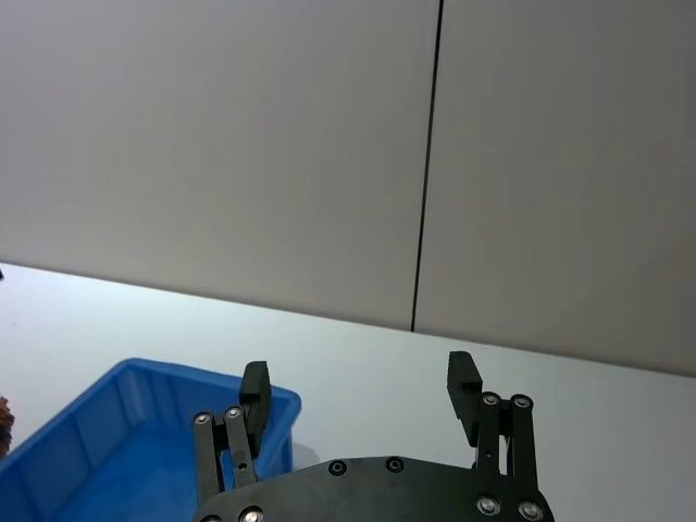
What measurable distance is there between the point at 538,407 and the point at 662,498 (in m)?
0.12

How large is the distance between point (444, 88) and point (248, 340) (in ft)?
1.24

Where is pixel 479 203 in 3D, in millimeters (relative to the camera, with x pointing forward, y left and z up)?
(488, -152, 66)

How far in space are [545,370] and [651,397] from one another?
10.7 cm

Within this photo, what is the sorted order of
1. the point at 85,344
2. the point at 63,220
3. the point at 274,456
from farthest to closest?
the point at 63,220
the point at 85,344
the point at 274,456

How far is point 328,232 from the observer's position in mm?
553

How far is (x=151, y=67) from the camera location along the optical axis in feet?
1.73

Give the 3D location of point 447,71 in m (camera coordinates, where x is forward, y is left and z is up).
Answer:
(0.443, -0.105, 0.198)

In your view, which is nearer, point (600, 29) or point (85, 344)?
point (600, 29)

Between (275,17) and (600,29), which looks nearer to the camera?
(600,29)

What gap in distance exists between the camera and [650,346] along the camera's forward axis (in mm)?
501

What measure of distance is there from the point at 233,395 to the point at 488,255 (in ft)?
1.07

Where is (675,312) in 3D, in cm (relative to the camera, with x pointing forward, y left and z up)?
(47.6, -37.1, -5.7)

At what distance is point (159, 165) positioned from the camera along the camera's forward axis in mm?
579

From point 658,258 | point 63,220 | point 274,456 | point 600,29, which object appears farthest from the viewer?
point 63,220

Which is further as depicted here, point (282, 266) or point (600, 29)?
point (282, 266)

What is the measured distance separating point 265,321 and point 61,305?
30.5 centimetres

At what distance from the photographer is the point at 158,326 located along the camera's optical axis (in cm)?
57.3

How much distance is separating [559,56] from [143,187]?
53.6 centimetres

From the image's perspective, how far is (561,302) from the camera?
0.51 metres

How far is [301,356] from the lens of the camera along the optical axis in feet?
1.70

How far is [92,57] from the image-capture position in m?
0.54

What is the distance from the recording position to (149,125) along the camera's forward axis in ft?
1.83
